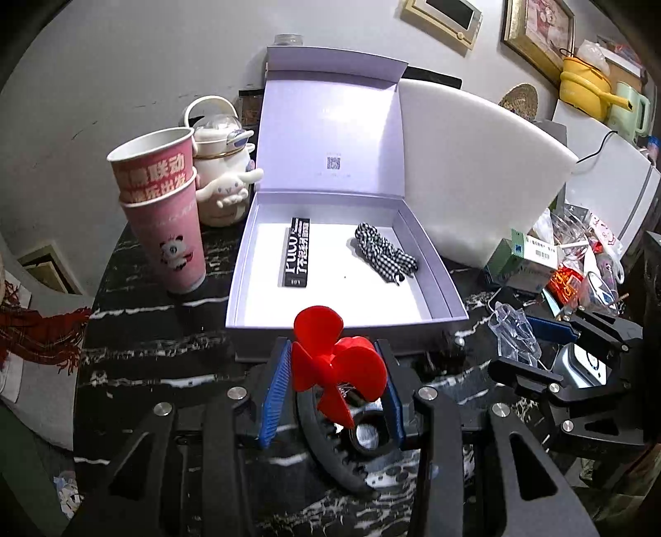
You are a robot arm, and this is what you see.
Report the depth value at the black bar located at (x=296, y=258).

The depth is 30.0 centimetres.

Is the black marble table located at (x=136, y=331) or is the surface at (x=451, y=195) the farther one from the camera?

The surface at (x=451, y=195) is the more distant one.

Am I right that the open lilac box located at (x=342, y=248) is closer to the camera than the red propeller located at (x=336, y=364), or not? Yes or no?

No.

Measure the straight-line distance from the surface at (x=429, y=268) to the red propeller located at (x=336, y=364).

About 23.9 centimetres apart.

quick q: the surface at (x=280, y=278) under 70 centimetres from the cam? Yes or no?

Yes.

